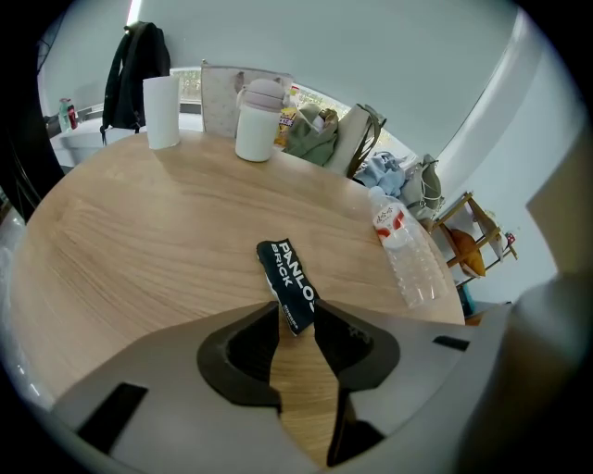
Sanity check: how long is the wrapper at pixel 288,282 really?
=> The span of the wrapper at pixel 288,282 along its longest direction is 8.8 centimeters.
